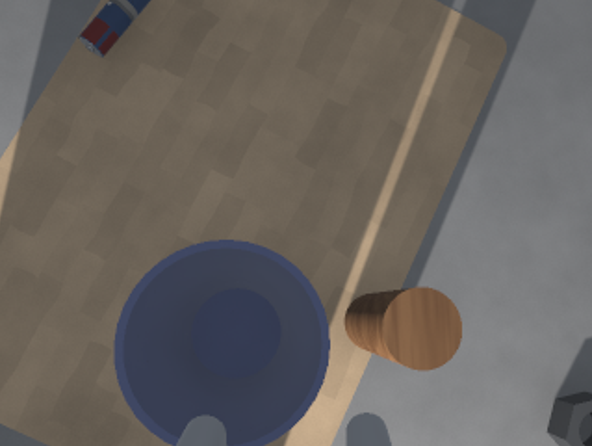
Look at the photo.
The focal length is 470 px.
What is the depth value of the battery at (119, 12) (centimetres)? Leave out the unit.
25.7

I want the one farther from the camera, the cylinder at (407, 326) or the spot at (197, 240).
spot at (197, 240)

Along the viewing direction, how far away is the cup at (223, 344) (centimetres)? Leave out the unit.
24.0

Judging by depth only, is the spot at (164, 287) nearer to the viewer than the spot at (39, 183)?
yes

